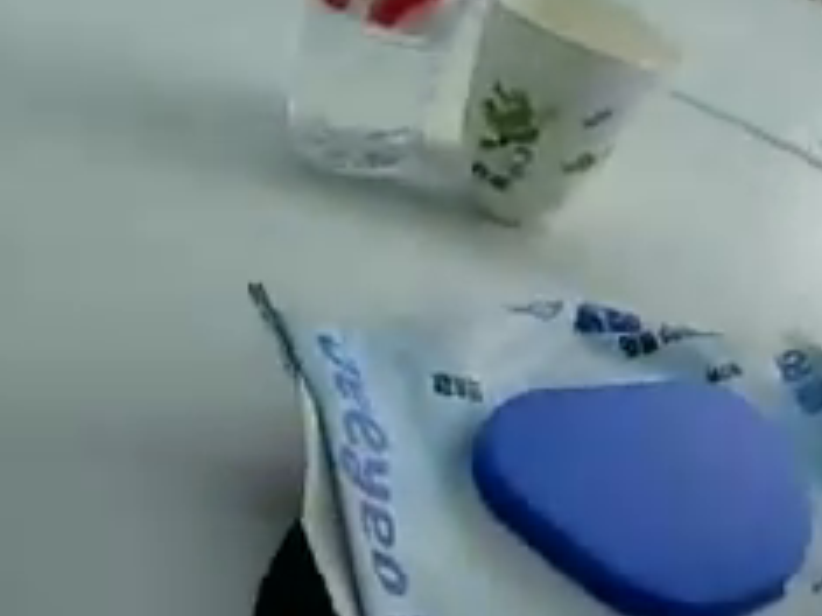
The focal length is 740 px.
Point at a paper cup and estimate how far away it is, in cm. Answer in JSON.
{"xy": [568, 61], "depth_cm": 22.6}
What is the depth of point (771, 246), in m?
0.343
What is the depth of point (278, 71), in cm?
30.6
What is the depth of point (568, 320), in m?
0.228
